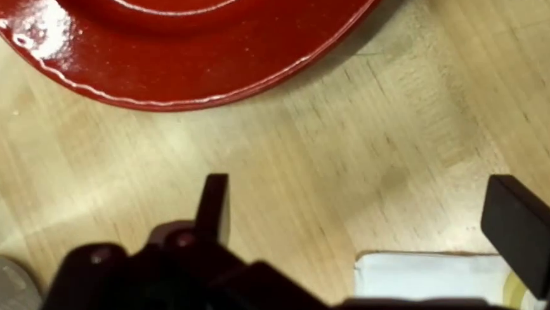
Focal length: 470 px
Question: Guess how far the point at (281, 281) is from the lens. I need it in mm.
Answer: 92 millimeters

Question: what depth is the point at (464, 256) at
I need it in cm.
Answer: 22.1 centimeters

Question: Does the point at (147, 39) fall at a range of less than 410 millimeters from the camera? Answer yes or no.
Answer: yes

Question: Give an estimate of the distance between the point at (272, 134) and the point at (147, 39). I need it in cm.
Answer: 7.9 centimeters

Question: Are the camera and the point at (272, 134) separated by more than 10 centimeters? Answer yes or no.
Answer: yes

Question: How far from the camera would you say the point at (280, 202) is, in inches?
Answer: 9.5 inches

